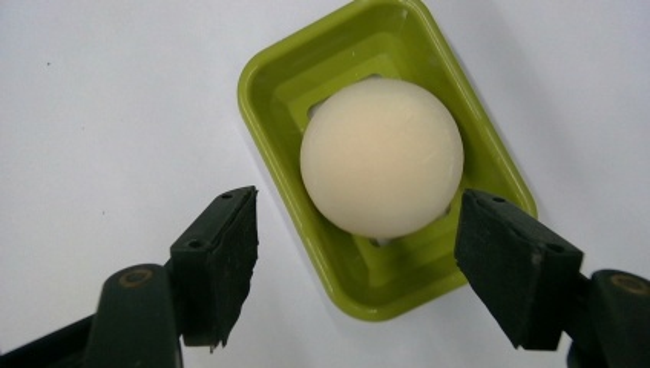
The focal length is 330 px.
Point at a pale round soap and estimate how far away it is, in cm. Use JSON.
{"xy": [382, 147], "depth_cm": 12.8}
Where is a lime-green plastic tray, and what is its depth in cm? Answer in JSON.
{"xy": [377, 39], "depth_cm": 16.2}
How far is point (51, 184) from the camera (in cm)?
19.7
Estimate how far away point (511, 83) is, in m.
0.168
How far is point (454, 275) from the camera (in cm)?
13.4
